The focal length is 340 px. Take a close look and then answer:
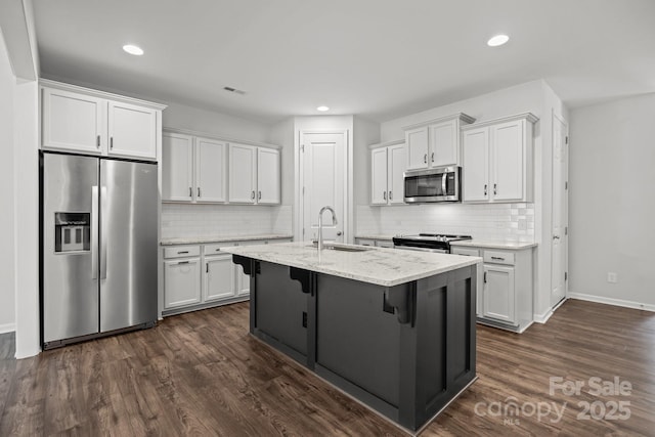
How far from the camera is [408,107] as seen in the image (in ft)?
15.8

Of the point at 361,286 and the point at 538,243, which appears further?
the point at 538,243

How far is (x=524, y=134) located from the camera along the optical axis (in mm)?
3609

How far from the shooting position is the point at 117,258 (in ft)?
11.0

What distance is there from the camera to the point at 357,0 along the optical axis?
239cm

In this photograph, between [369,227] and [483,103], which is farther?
[369,227]

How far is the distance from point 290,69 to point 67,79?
98.9 inches

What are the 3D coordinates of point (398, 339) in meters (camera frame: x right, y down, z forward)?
(0.42, 0.71, 1.98)

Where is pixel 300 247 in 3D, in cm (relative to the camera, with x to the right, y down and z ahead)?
(-26, 27, 316)

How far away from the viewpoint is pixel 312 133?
16.8 ft

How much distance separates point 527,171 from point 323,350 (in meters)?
2.92

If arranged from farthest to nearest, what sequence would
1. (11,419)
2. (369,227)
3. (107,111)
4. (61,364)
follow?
(369,227) > (107,111) > (61,364) > (11,419)

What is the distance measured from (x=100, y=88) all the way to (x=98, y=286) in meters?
2.37

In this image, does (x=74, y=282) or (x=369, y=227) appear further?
(x=369, y=227)

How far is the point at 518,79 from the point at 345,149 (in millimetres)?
2339

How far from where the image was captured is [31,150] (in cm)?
290

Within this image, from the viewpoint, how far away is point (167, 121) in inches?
180

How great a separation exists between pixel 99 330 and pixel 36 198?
1.34 metres

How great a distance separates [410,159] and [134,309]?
3.77m

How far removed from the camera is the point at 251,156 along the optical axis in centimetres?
503

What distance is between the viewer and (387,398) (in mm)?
2037

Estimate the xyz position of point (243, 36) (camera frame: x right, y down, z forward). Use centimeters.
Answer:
(-72, -156, 288)

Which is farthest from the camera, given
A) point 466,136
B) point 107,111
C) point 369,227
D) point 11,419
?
point 369,227
